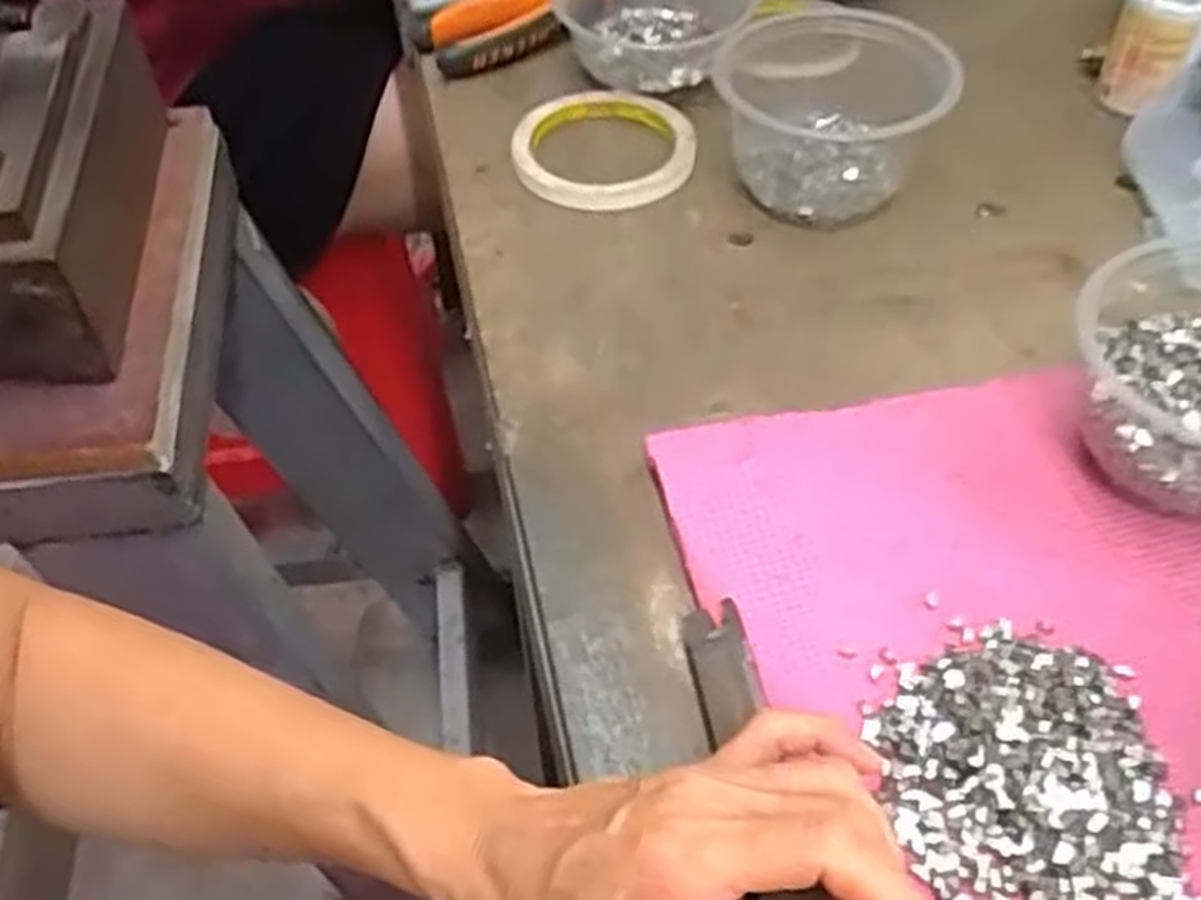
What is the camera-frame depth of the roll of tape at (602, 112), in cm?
59.4
